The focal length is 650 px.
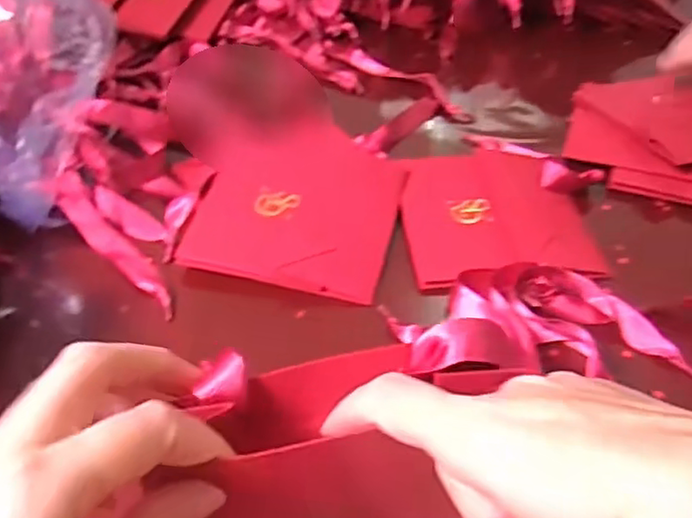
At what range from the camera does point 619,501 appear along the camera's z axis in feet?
0.513

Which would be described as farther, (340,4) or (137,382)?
(340,4)

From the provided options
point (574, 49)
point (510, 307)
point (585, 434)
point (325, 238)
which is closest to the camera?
point (585, 434)

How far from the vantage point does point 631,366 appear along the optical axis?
15.94 inches

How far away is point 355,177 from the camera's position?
1.696 feet

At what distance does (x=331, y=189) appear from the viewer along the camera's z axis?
19.78 inches

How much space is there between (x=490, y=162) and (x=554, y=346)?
18.0 cm

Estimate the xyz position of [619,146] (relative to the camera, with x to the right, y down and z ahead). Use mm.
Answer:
(228, -94, 542)

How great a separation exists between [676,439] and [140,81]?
0.584 metres

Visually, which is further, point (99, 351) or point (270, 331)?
point (270, 331)

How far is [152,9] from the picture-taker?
0.688 m

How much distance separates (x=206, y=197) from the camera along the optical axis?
0.486 m

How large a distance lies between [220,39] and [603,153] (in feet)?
1.350

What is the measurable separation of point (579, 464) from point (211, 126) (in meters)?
0.473

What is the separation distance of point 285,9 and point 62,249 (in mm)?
393

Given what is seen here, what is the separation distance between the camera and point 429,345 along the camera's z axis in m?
0.238

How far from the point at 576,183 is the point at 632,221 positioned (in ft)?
0.291

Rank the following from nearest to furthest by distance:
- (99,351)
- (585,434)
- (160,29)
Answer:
(585,434) < (99,351) < (160,29)

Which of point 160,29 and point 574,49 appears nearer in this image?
point 160,29

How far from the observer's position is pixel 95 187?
1.631 feet

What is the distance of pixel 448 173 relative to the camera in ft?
1.719

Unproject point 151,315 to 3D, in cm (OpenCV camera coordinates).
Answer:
(-12.9, 3.7, 42.8)

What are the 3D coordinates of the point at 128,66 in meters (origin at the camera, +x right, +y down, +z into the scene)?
(-0.220, -0.195, 0.656)
